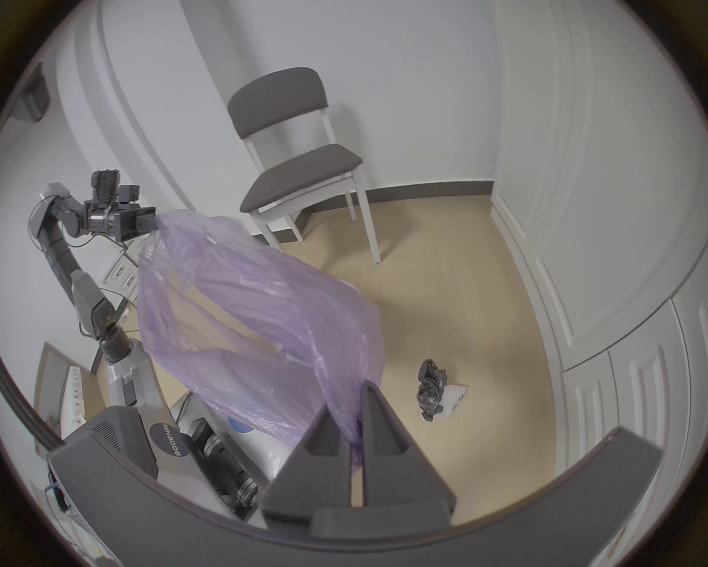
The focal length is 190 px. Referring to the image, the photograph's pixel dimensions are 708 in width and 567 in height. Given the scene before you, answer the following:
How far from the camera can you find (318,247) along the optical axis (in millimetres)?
985

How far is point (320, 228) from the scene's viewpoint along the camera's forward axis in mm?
1092

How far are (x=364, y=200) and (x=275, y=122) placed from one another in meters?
0.515

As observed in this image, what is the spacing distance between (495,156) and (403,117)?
0.525m

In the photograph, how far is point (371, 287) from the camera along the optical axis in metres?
0.747

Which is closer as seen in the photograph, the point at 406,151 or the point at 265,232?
the point at 265,232

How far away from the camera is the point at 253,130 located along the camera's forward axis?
22.79 inches

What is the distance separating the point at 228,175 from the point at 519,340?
1387 millimetres

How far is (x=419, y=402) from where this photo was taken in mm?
395

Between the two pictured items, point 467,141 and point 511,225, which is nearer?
point 511,225

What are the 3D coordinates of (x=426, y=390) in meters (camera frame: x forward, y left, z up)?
(0.389, -0.166, -0.244)

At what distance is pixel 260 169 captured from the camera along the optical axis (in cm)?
71.9

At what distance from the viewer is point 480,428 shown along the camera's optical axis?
37.4cm

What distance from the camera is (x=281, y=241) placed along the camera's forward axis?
3.557 ft

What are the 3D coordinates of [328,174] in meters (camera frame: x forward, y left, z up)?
(0.477, 0.071, 0.301)

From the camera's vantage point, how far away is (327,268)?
87.1 cm

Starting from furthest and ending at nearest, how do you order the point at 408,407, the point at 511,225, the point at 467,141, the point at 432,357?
the point at 467,141 → the point at 511,225 → the point at 432,357 → the point at 408,407

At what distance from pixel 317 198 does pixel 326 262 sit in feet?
1.276

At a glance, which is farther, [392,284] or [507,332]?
[392,284]

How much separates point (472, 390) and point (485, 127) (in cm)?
111.9

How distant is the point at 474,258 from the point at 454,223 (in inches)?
9.51

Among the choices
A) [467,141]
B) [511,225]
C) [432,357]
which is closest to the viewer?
[432,357]

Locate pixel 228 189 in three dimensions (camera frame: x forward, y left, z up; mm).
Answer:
(833, 666, 501)
